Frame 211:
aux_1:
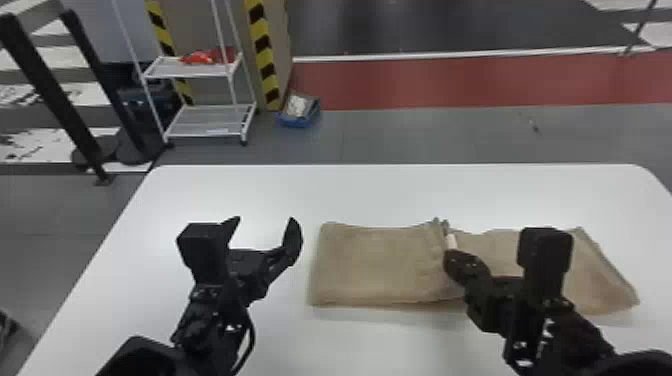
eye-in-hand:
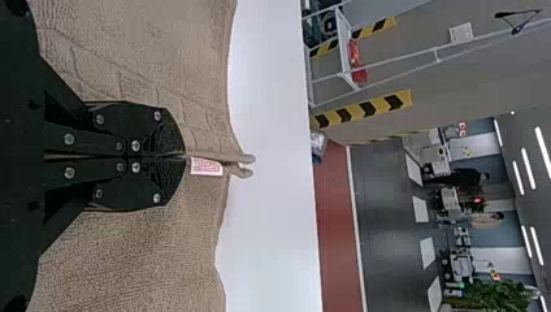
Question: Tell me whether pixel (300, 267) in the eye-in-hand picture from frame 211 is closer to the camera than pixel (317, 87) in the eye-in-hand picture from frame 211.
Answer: Yes.

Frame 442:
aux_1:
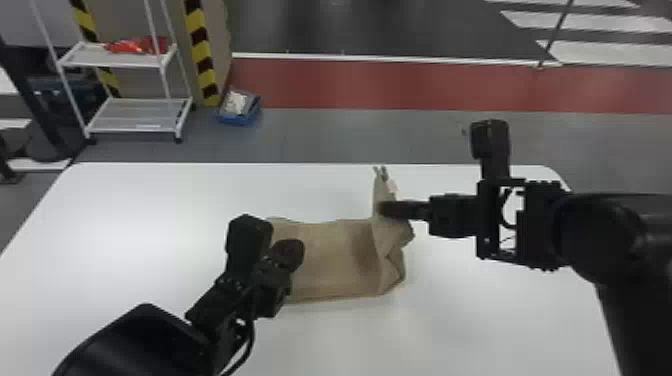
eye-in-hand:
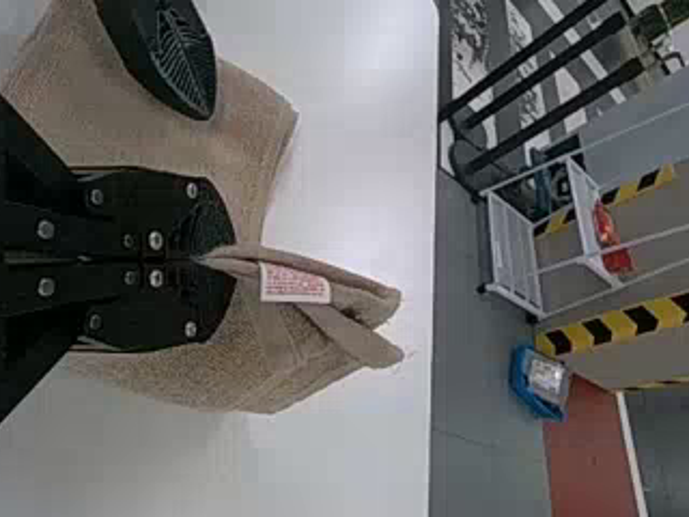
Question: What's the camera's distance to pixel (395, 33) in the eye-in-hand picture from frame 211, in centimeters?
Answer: 208 centimeters.

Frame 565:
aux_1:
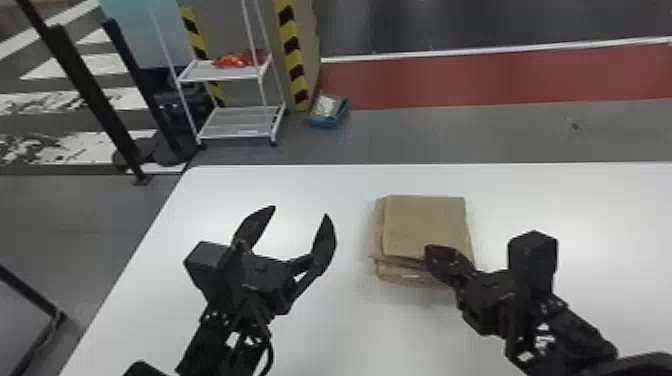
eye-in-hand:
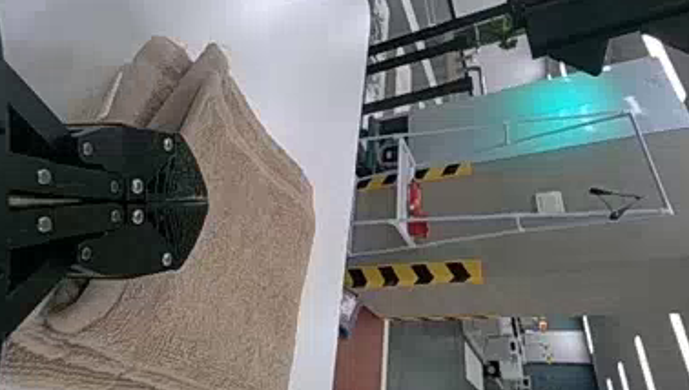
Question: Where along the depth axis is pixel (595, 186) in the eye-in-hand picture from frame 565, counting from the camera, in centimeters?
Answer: 197 centimeters.

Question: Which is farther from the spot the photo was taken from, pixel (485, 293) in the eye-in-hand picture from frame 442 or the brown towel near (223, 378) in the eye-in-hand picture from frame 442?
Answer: Pixel (485, 293) in the eye-in-hand picture from frame 442.

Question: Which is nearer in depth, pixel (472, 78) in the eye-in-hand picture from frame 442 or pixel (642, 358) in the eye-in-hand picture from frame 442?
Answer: Pixel (642, 358) in the eye-in-hand picture from frame 442.

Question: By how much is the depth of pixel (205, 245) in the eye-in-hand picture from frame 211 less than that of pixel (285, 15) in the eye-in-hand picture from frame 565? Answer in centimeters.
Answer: 19 centimeters.

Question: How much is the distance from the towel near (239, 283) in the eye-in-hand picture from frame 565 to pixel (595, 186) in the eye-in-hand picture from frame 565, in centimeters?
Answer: 216 centimeters.

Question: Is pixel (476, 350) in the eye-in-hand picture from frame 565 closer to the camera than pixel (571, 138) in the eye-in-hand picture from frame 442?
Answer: No.

